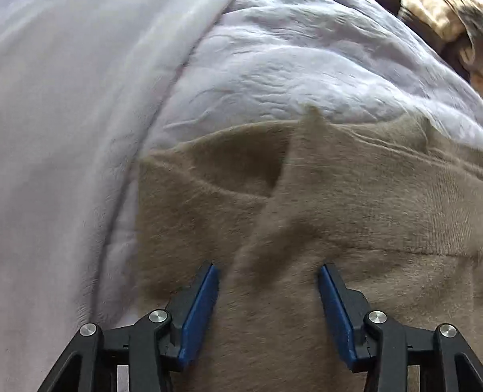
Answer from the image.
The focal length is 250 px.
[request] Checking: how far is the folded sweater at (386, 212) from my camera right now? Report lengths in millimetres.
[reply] Around 124 millimetres
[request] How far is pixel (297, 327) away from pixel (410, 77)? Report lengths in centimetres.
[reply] Around 27.7 centimetres
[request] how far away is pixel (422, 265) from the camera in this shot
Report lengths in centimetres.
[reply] Around 11.0 centimetres
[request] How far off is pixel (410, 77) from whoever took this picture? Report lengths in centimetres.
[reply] Around 20.8 centimetres
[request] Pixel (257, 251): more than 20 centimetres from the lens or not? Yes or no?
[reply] No
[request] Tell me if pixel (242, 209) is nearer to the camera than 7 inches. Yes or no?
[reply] Yes
